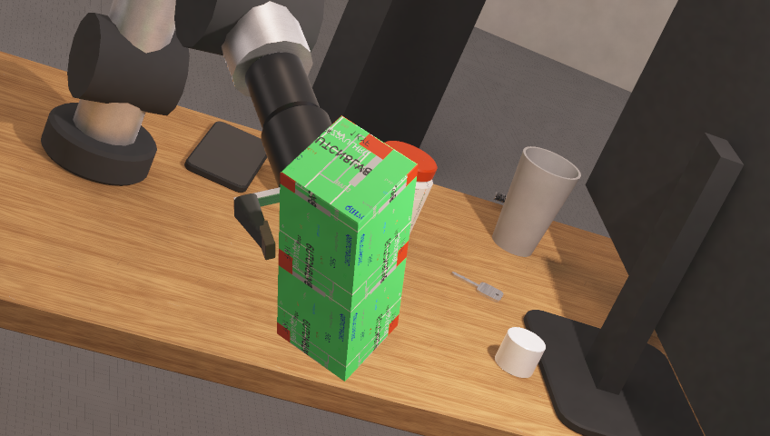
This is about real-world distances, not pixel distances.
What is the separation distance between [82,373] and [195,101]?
1.174 m

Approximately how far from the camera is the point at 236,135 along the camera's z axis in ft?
6.082

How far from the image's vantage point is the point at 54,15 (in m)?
3.641

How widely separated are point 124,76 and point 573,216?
2329 mm

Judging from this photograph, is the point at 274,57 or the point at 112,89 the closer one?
the point at 274,57

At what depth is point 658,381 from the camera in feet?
5.663

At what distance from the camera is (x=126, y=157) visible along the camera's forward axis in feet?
5.362

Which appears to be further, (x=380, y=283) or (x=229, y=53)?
(x=229, y=53)

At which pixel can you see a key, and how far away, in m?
(483,289), 1.770 m

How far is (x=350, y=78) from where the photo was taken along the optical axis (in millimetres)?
3562

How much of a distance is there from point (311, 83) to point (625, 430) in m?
2.399

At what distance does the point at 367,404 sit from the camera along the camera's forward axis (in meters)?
1.494

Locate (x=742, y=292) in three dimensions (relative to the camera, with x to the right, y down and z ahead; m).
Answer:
(0.319, 0.067, 1.487)

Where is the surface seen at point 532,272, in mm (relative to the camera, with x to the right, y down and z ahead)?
(166, 62, 1867)

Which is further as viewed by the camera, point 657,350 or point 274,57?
point 657,350

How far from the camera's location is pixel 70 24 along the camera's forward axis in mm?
3637

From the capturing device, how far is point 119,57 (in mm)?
1591

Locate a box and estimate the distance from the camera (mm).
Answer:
(343, 245), 1132 mm

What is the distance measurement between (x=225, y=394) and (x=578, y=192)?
1609 millimetres
